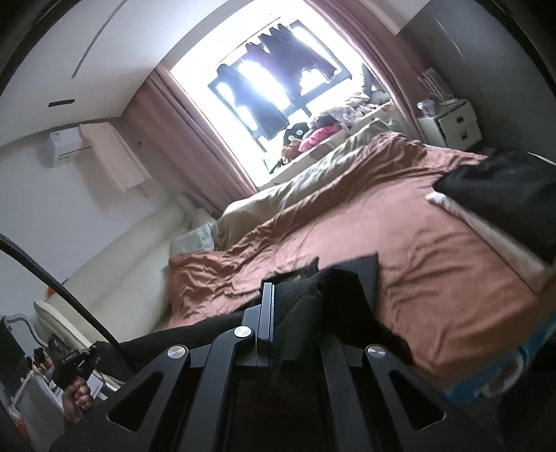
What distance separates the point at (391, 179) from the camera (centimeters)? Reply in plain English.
About 78 centimetres.
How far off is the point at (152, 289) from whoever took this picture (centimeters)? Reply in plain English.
132 centimetres.
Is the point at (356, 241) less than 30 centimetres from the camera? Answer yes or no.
no
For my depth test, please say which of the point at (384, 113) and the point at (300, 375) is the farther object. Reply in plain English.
the point at (384, 113)
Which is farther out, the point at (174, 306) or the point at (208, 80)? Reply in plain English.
The farther one is the point at (208, 80).
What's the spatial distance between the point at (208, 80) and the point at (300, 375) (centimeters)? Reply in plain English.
Best guess: 252 centimetres.
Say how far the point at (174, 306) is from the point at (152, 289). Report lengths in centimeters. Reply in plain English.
roughly 32 centimetres
